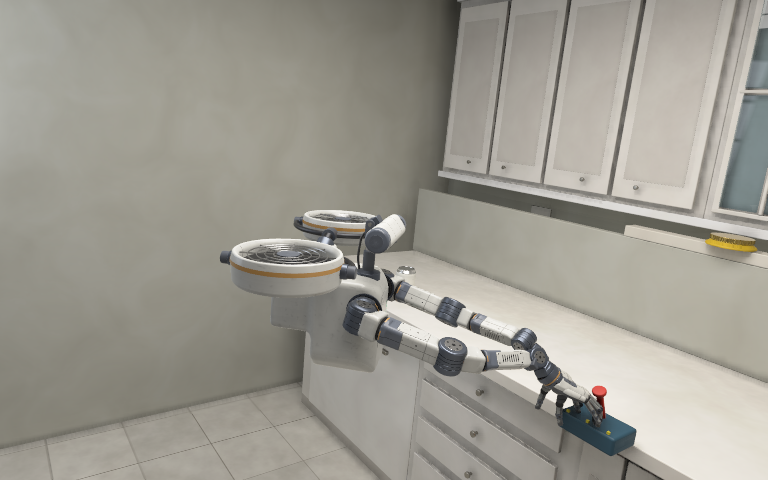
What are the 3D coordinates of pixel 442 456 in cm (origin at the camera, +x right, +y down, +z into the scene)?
(24.8, 91.9, 229.7)

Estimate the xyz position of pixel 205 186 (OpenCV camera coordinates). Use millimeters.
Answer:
(-984, -295, 2984)

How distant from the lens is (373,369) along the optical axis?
1663 millimetres

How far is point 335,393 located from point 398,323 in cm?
169.4

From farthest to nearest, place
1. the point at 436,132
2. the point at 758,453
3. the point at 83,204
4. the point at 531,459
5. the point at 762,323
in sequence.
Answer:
1. the point at 436,132
2. the point at 83,204
3. the point at 762,323
4. the point at 531,459
5. the point at 758,453

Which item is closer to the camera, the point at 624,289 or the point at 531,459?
the point at 531,459

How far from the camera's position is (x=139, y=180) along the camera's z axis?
9.120 feet

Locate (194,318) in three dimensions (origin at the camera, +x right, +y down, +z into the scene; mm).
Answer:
(-1091, 452, 3116)

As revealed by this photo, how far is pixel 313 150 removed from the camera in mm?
3321

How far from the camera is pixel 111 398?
2.942 meters

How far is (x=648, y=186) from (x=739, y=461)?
1.332 metres

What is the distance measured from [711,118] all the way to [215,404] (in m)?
2.999

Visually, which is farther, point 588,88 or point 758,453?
point 588,88

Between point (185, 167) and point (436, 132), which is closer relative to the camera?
point (185, 167)

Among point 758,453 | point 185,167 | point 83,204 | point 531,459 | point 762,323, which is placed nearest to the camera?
point 758,453

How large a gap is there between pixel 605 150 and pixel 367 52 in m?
1.577

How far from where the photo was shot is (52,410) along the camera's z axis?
278.2 cm

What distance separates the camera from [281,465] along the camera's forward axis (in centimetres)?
275.9

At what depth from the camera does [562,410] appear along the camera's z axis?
155.2 cm

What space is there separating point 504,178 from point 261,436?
203.1 cm

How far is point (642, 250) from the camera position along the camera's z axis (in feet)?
7.993

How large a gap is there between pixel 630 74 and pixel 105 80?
250.7 cm

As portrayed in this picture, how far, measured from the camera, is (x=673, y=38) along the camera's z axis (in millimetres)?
2376
